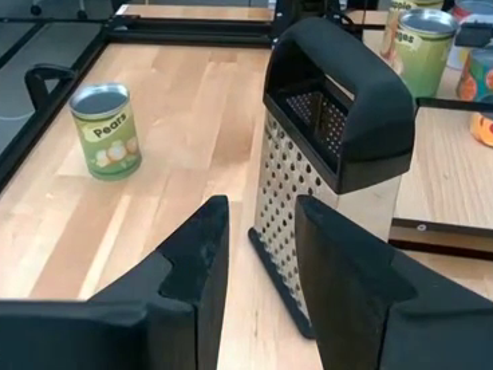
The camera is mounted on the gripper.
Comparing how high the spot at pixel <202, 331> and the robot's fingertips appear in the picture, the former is lower.
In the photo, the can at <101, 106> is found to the left of the gripper.
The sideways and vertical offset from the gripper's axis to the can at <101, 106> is 14.3 centimetres left and 7.8 centimetres down.
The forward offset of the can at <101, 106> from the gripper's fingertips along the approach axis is 36.5 centimetres.
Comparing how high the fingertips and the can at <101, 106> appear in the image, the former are lower.
